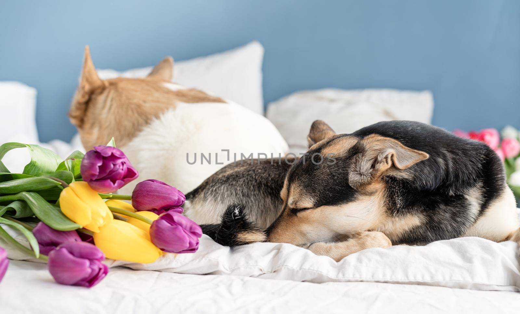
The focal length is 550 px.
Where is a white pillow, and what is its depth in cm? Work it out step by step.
Position in the image: (218, 75)
Edge pixels: (97, 71), (261, 77)
Size in pixels = √((261 - 97)² + (77 - 71)²) = 164 px
True size ≈ 42.0 cm
Distance = focal length · true size / size in pixels = 550 · 42.0 / 164 = 140.9 cm
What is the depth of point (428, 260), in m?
0.638
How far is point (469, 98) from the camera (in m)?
1.623
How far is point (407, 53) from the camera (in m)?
1.580
